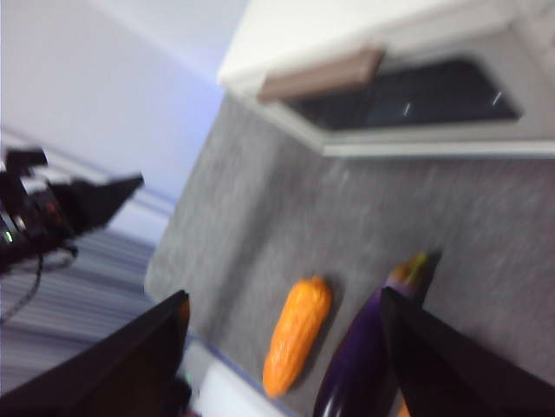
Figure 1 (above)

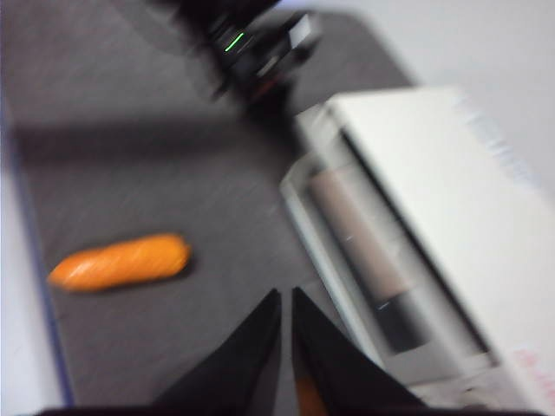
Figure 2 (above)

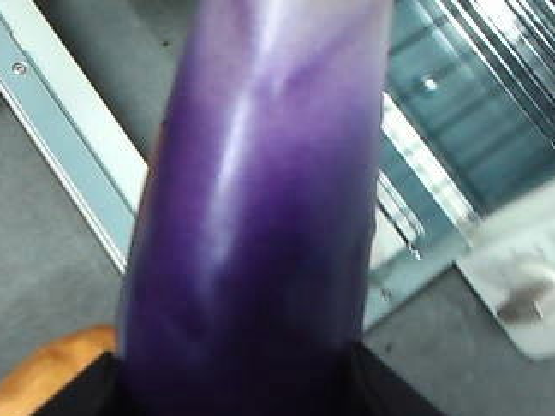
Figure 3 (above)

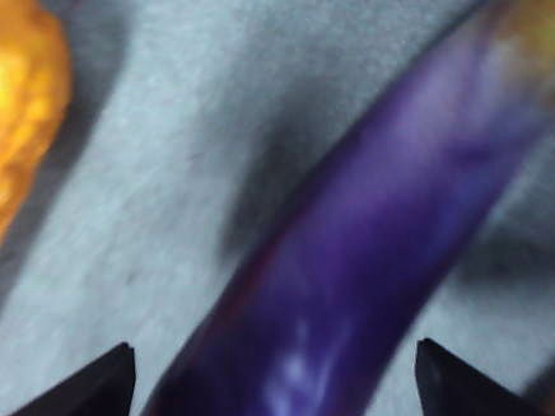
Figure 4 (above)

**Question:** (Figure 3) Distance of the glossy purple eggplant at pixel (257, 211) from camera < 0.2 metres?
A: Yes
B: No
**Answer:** A

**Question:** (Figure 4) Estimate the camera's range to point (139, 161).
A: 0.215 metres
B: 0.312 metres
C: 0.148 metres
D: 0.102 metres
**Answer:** C

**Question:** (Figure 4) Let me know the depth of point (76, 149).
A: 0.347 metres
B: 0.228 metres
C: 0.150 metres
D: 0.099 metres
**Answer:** C

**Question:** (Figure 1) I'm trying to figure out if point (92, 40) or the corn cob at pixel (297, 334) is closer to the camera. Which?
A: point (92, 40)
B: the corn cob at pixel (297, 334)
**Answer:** B

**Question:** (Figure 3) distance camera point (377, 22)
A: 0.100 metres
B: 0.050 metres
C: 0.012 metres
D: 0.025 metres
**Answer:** A

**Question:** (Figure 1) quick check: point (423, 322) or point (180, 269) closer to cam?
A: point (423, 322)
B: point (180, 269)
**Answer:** A

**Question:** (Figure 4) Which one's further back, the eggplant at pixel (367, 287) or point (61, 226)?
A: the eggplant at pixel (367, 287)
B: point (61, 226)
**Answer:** B

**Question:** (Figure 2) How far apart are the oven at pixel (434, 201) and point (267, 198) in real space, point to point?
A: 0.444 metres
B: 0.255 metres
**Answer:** B

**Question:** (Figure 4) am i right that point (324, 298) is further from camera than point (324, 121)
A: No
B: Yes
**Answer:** A

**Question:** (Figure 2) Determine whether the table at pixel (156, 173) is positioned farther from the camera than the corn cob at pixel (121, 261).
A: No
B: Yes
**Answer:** B

